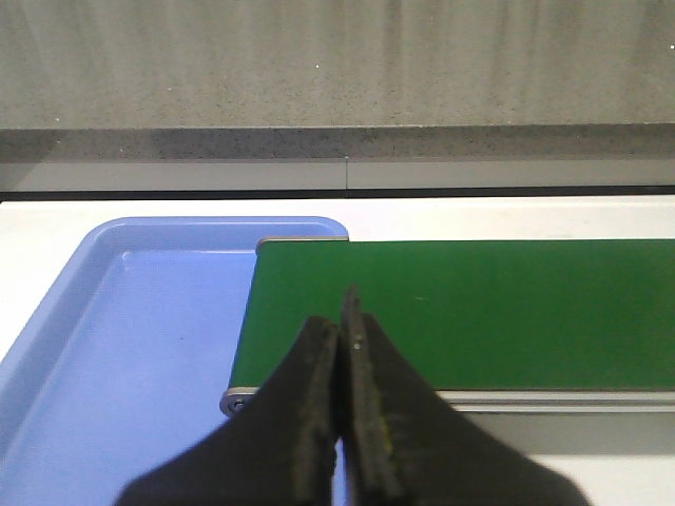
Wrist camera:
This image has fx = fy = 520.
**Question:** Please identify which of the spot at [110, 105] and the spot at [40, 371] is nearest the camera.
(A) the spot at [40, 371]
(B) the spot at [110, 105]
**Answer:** A

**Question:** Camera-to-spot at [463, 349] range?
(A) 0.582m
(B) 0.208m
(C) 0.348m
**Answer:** C

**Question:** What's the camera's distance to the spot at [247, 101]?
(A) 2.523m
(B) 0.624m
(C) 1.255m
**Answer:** B

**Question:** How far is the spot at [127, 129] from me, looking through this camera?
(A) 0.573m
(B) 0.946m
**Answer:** A

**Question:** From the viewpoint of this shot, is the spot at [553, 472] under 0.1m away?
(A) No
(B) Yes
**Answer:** B

